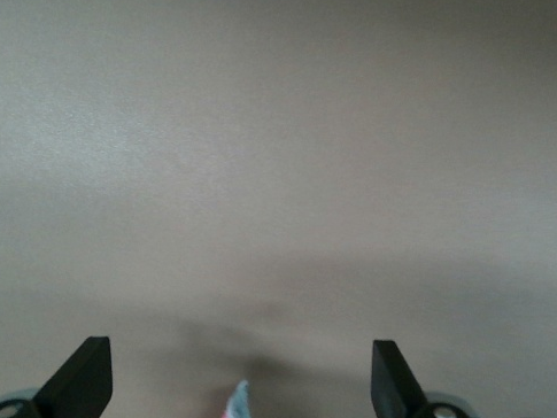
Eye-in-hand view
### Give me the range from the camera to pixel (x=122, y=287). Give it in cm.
21.7 centimeters

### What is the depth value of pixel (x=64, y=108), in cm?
21.9 centimeters

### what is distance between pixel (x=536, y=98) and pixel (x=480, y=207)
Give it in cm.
6.0 centimeters

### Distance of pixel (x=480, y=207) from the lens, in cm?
21.3 centimeters

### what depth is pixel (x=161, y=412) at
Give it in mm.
216 millimeters

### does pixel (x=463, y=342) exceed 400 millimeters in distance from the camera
no

